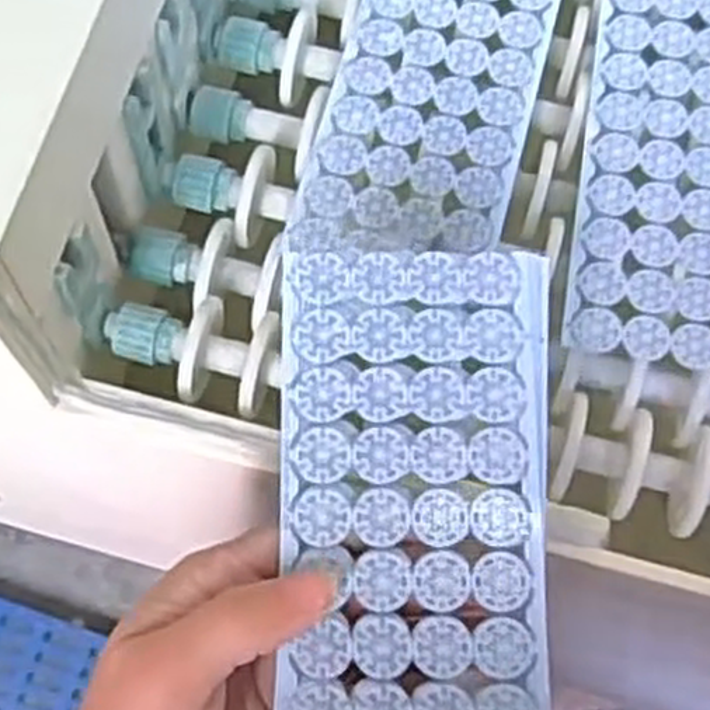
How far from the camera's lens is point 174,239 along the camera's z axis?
1.441 ft

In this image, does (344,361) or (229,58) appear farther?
(229,58)

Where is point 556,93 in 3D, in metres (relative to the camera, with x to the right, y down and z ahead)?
(0.084, -0.110, 0.474)

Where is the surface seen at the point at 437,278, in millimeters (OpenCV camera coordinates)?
(26, -25, 360)

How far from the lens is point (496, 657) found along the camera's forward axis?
0.328m

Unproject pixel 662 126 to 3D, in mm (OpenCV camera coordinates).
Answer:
(123, -91, 451)

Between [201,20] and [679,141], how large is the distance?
200mm

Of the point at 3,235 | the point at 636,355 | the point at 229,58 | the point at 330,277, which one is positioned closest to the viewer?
the point at 3,235

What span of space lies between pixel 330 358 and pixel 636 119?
7.20 inches

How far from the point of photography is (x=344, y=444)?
345 mm

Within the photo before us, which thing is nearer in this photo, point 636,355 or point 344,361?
point 344,361

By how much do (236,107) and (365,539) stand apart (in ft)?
0.698

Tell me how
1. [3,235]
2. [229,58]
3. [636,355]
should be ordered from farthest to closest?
[229,58], [636,355], [3,235]

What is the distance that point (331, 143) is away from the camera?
0.442 m

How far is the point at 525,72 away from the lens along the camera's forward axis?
45.7 cm

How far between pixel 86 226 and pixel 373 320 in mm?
109

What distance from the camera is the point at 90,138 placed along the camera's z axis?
376 millimetres

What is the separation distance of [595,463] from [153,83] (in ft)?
0.715

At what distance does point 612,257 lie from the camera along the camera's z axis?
0.426m

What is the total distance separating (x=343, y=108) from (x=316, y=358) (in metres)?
0.140

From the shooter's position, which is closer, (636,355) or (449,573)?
(449,573)

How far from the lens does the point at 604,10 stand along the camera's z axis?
472mm

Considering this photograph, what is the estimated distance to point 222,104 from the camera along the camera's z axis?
1.532 feet
